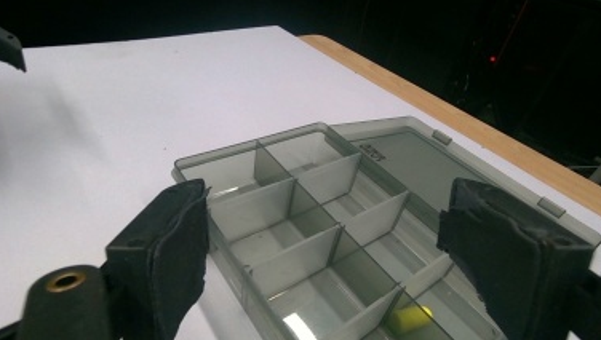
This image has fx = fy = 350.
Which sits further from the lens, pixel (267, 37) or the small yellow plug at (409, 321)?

pixel (267, 37)

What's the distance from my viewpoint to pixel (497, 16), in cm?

166

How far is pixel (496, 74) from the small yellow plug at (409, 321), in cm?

199

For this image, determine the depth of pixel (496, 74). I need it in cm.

182

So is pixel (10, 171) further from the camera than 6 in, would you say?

yes

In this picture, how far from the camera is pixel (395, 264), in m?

0.24

